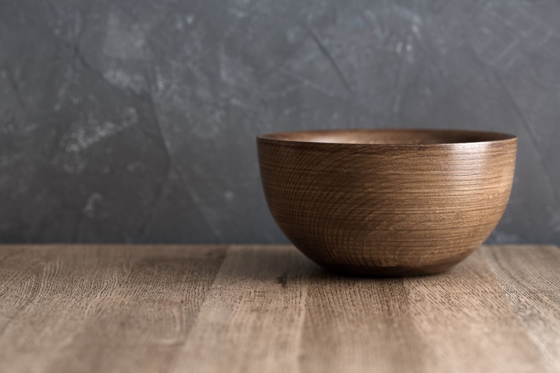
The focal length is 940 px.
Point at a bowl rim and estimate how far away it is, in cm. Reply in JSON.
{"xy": [467, 132], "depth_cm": 77.5}
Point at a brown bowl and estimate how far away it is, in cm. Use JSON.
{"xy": [387, 196], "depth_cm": 67.3}
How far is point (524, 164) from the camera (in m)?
0.862
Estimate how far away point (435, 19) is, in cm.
84.9
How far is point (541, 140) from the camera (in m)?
0.858
